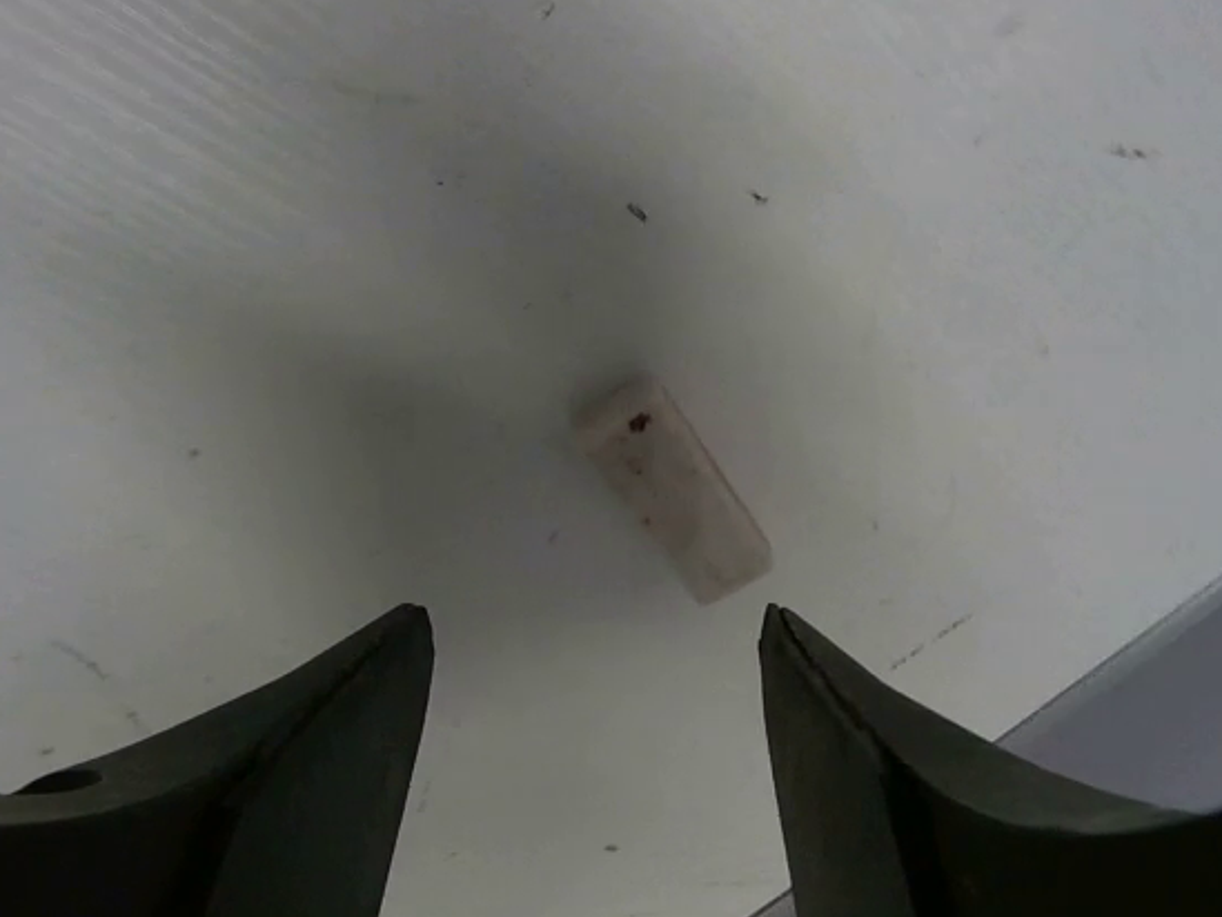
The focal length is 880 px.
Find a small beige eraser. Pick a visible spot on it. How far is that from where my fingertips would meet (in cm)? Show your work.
Where the fingertips would meet: at (593, 624), depth ≈ 14.9 cm
Small beige eraser: at (637, 437), depth ≈ 17.1 cm
Forward = object depth - fingertip depth = 17.1 - 14.9 = 2.2 cm
Right of the fingertips ≈ 0.8 cm
Down from the fingertips ≈ -3.4 cm
Distance = sqrt(forward^2 + right^2 + down^2) = sqrt(2.2^2 + 0.8^2 + (-3.4)^2) = 4.1 cm
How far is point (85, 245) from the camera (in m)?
0.145
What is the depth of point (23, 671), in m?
0.200
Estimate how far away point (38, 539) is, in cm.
17.9
